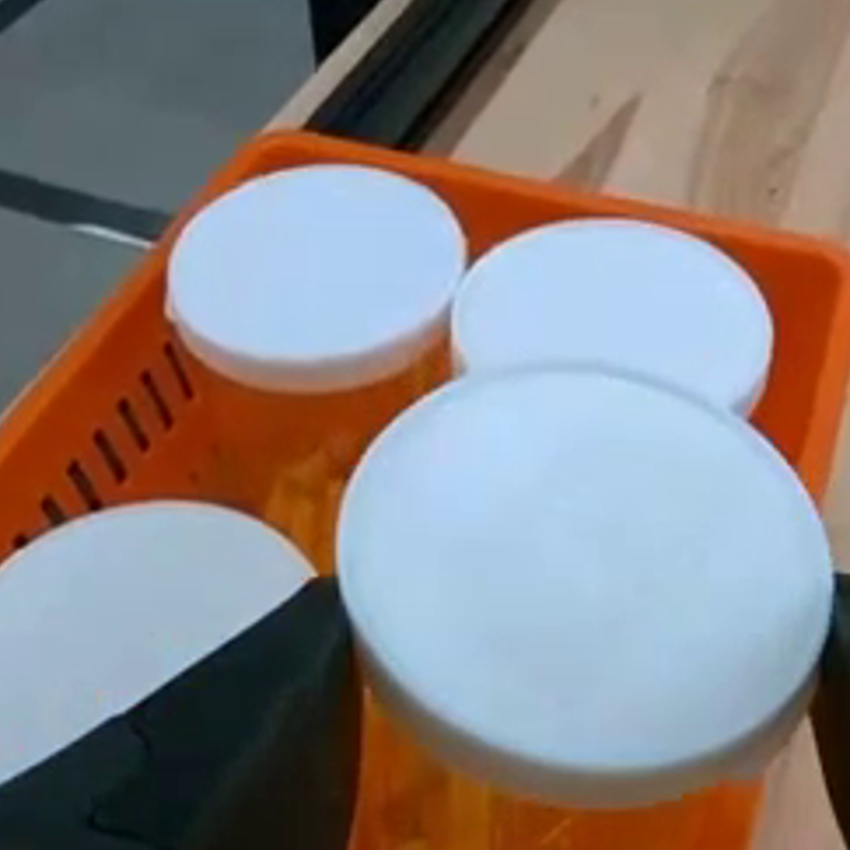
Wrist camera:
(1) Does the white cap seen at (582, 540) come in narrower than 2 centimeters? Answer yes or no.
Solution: No.
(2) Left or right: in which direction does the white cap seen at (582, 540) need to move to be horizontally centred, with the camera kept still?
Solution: Left.
